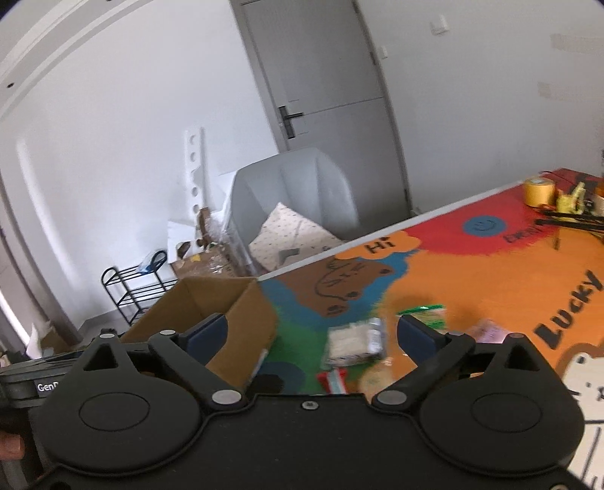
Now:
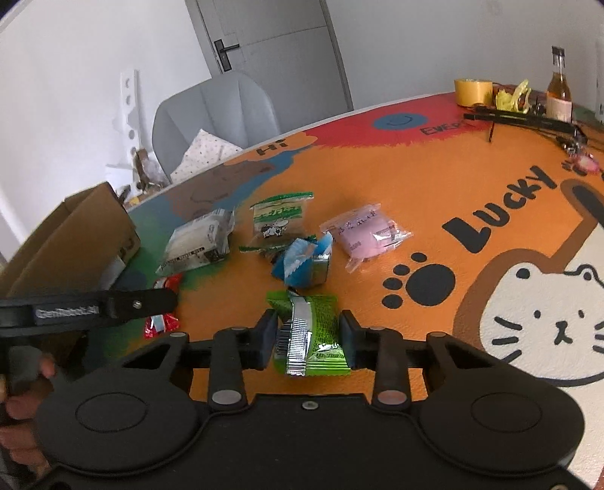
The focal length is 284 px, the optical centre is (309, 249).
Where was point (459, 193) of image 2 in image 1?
[541, 303]
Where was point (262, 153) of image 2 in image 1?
[372, 250]
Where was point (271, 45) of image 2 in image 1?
[332, 115]
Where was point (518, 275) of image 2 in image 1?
[578, 361]
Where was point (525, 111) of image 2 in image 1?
[580, 212]
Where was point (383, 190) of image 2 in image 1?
[490, 301]
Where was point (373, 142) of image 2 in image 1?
[470, 250]
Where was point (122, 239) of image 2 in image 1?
[270, 332]
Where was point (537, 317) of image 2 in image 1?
[588, 386]
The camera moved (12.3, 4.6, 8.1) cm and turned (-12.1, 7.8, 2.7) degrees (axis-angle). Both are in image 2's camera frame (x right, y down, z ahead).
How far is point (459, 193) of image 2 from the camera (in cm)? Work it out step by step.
Match in image 1: (541, 303)
Lens distortion: too large to triangulate
Estimated depth ≈ 23.4 cm
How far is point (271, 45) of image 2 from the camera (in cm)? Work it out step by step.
Match in image 1: (332, 115)
Lens distortion: too large to triangulate
Estimated depth ≈ 145.5 cm
